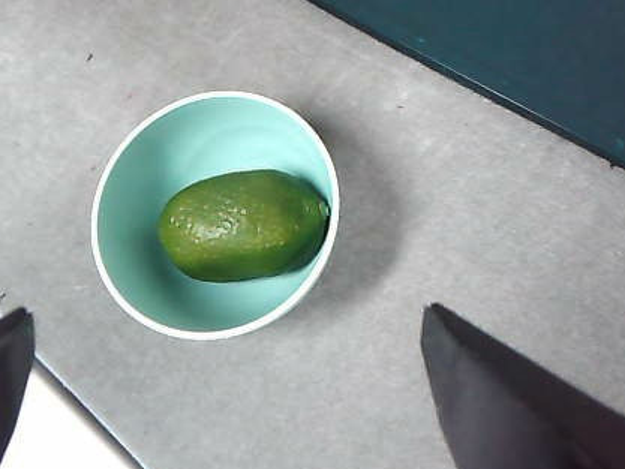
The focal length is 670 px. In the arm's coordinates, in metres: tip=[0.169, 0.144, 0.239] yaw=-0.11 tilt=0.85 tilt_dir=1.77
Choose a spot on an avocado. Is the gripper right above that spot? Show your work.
Avocado: pixel (242, 222)
Spot straight below the gripper: (377, 421)
Offset right in the image ≈ -0.048 m
Offset up in the image ≈ 0.081 m
Image right, in the arm's axes = (cos(yaw), sin(yaw)) = (cos(-0.11), sin(-0.11)) = (0.994, -0.110)
Image up, in the arm's axes = (-sin(yaw), cos(yaw)) = (0.110, 0.994)
Move = offset right × image right + offset up × image up = -0.048 × (0.994, -0.110) + 0.081 × (0.110, 0.994) = (-0.039, 0.086) m
New position = tip + move = (0.169, 0.144) + (-0.039, 0.086) = (0.130, 0.230) m
Distance to move = √((-0.039)² + 0.086²) = 0.094 m
Lined up (within 0.02 m)? 0.094 ≥ 0.02, so no
